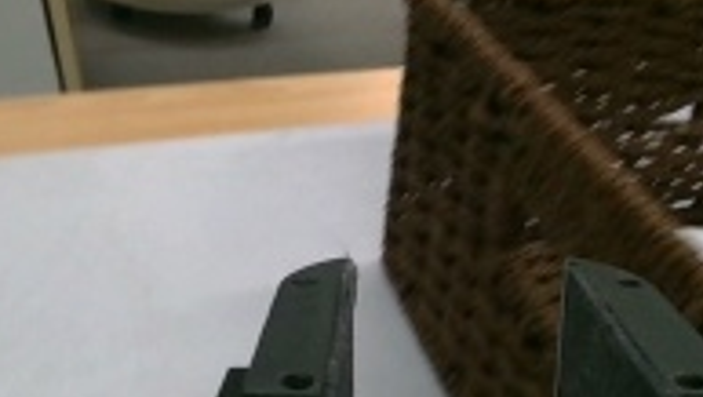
Could you estimate how far the surface at column 158, row 5 is from the camera? A rough figure will do. Use a full sentence. Along the camera's viewing axis, the surface at column 158, row 5 is 1898 millimetres out.
Could you estimate how far the surface at column 34, row 41 is from the camera? A rough figure will do. Use a full sentence. Along the camera's viewing axis, the surface at column 34, row 41 is 1396 millimetres out.
Could you estimate how far the surface at column 464, row 216 is from the camera? A rough figure will do. Use a full sentence. Along the camera's viewing axis, the surface at column 464, row 216 is 251 millimetres out.
Could you estimate how far the surface at column 639, row 63 is from the camera? A rough figure will do. Use a full sentence. Along the camera's viewing axis, the surface at column 639, row 63 is 317 millimetres out.
Could you estimate how far the surface at column 220, row 369 is from the camera? A rough figure will do. Use a full sentence. Along the camera's viewing axis, the surface at column 220, row 369 is 284 millimetres out.
Could you estimate how far the surface at column 544, row 12 is from the camera? A rough figure will do. Use a full sentence. Along the camera's viewing axis, the surface at column 544, row 12 is 292 millimetres out.
